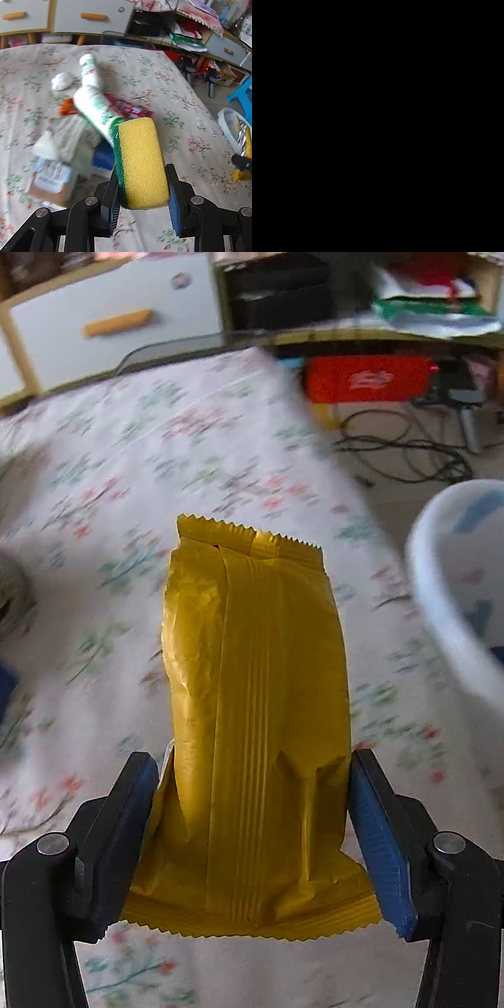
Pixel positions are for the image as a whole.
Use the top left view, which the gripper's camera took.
how far is the yellow-green sponge at 141,163 from point 147,214 in real life
A rough figure will do. Write numbers in words.
Answer: one hundred forty millimetres
how far is point 113,113 from point 44,50 in real life
A rough figure will do. Write numbers in words.
Answer: two hundred eighty-six millimetres
how far is point 40,78 from point 205,79 in real life
A rough figure will do. Write numbers in words.
Answer: one thousand forty millimetres
how far is point 86,214 from point 226,0 in real life
A rough figure will do. Write numbers in words.
Answer: one thousand four hundred sixty-eight millimetres
What is the range offset of point 44,50 behind point 147,214? A rough figure will do. Write numbers in words.
Answer: one hundred forty-six millimetres
From this vantage point, how far off is point 113,113? A rough figure will do. Write numbers in words.
Answer: two hundred nine millimetres
the yellow-green sponge at 141,163 or point 226,0 nearer to camera
Answer: the yellow-green sponge at 141,163
How far into the scene is point 205,79, counting from the camera? A rough figure will do. Write numbers in words.
Answer: one thousand sixteen millimetres
